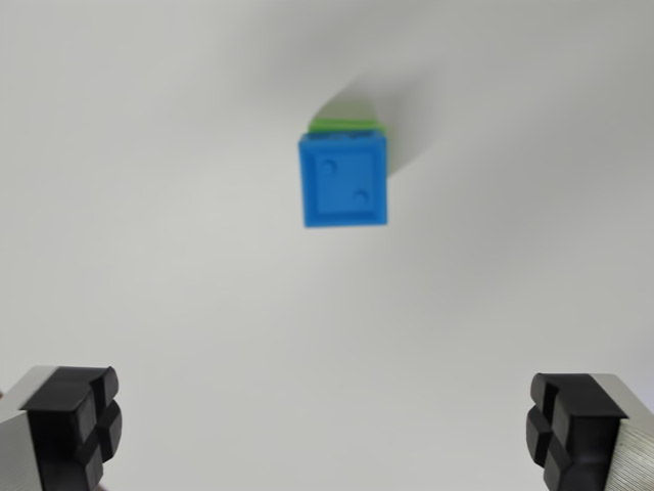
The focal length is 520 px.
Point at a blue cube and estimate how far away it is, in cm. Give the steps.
Location: (343, 163)
Edge pixels: (302, 180), (385, 177)
Apparent size = sqrt((385 - 302)^2 + (180 - 177)^2) = 83 px
Real size ≈ 5.1 cm
Distance from the camera = focal length * real size / apparent size = 520 * 5.1 / 83 = 32.0 cm
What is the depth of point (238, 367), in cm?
48.3
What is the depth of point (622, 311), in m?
0.457
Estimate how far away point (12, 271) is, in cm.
45.8
